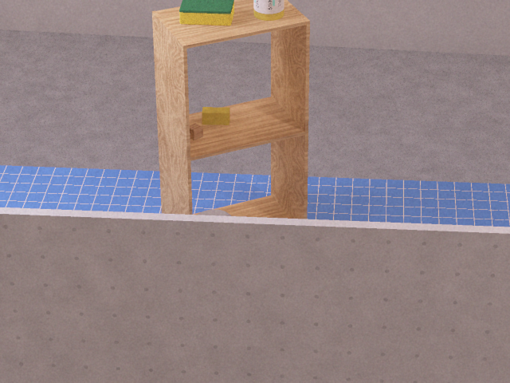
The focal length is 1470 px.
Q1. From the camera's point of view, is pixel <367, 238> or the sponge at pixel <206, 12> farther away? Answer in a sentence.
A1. Seen from the camera, of the sponge at pixel <206, 12> and pixel <367, 238> the further one is the sponge at pixel <206, 12>.

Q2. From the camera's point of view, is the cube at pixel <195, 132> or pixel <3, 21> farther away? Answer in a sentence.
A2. Seen from the camera, of pixel <3, 21> and the cube at pixel <195, 132> the further one is pixel <3, 21>.

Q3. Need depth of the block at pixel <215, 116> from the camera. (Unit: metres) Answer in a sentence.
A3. The camera sees the block at pixel <215, 116> at a depth of 3.08 meters.

